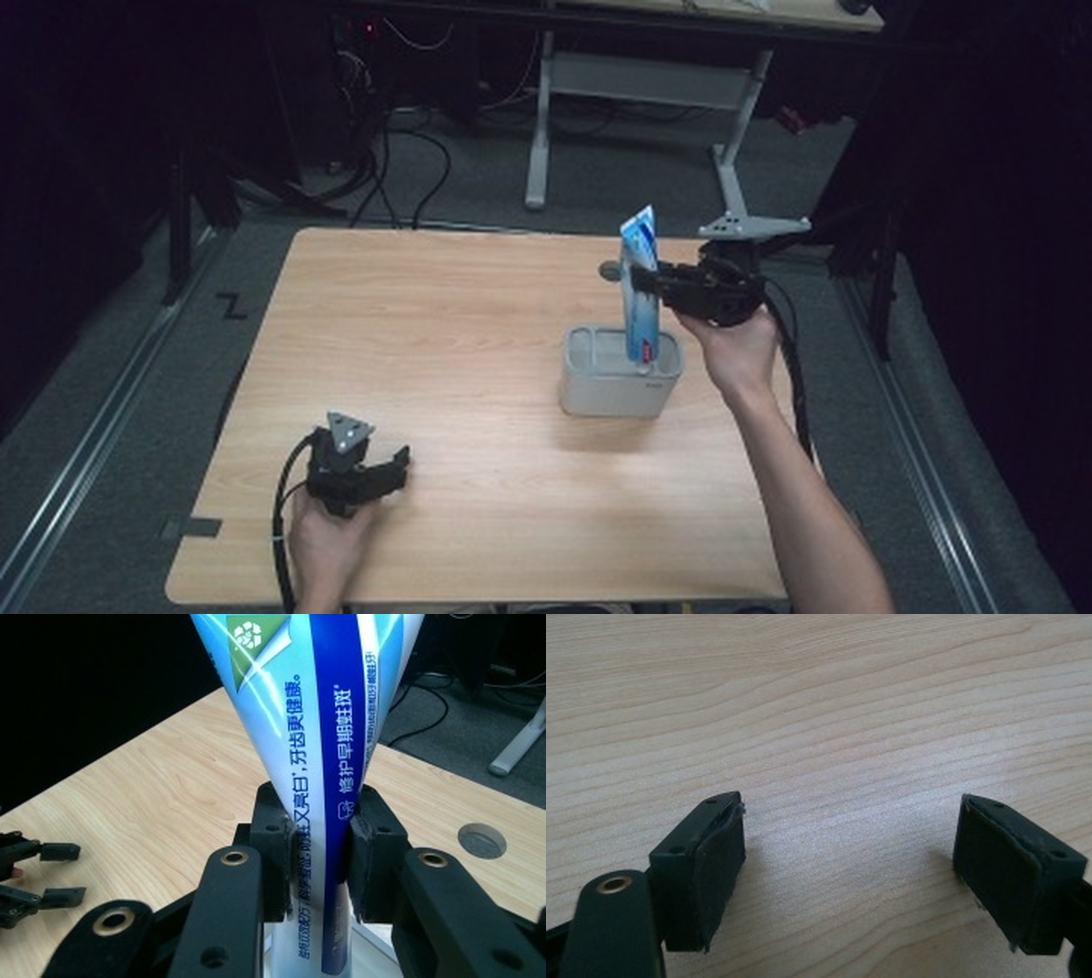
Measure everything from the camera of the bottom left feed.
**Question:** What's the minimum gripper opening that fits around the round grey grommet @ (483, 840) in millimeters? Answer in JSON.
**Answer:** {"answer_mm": 50}

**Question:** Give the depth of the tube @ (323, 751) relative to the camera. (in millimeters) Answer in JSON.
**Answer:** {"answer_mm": 78}

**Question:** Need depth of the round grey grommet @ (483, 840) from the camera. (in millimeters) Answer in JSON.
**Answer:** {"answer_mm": 380}

